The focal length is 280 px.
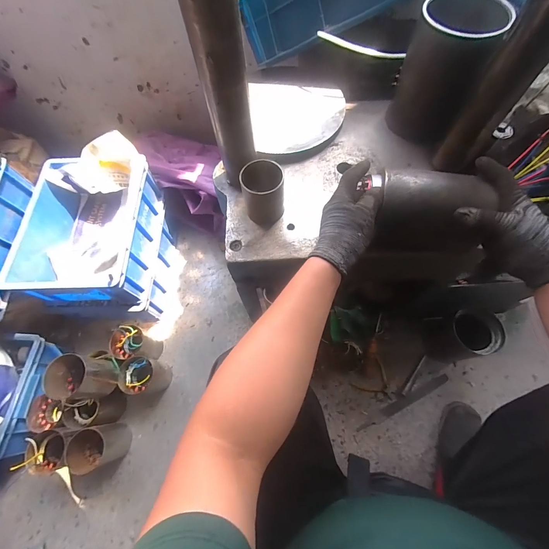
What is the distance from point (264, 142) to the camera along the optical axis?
554mm

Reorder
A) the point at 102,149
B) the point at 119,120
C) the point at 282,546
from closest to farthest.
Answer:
the point at 282,546 → the point at 102,149 → the point at 119,120

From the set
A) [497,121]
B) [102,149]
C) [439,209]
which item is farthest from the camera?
[102,149]

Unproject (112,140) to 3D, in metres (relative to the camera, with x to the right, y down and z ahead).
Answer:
(-0.429, -0.355, 0.751)

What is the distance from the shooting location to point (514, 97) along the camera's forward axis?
0.406m

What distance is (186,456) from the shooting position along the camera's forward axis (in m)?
0.263

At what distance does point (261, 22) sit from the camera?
0.594 m

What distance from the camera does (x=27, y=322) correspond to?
82.6 centimetres

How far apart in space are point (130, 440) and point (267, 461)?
2.071 feet

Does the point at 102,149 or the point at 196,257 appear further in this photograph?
the point at 196,257

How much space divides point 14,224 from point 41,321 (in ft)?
0.981

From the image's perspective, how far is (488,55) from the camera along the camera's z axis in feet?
1.370

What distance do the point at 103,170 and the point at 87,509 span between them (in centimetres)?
88.3

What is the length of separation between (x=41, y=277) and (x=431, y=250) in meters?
0.945

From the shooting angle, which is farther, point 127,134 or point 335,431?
point 127,134

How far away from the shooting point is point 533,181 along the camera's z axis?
0.568m

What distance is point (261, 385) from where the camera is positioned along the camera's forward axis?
30.3cm

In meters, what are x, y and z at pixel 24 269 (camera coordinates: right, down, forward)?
(-0.643, -0.013, 0.728)

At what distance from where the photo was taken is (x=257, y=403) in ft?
0.968

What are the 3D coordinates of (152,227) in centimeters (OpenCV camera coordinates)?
(-36.7, -14.0, 85.0)

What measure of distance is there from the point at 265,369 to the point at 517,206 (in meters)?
0.368

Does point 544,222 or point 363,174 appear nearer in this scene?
point 544,222

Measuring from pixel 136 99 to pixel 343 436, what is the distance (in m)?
1.246
